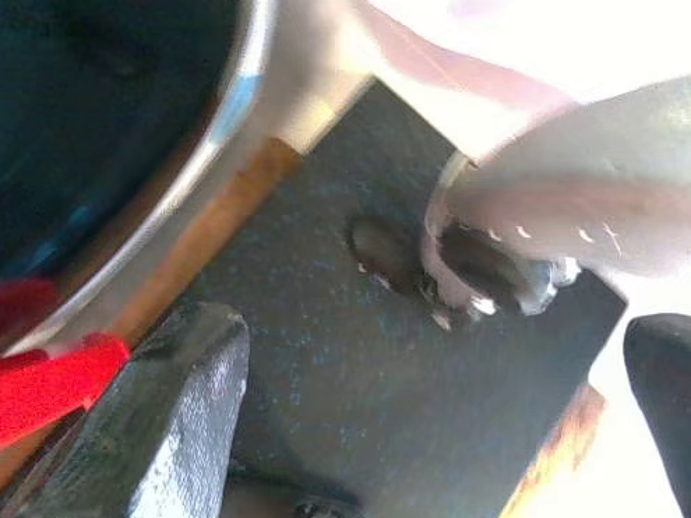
Determine the distance from the dark mat located at 352,366 to the spot at pixel 624,98.
52.8 centimetres
Camera-to-spot at pixel 169,490 range?
6.4 centimetres
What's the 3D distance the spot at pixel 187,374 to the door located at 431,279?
no door in this image
i need the depth for the spot at pixel 291,381
68.7 centimetres
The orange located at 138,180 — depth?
not visible
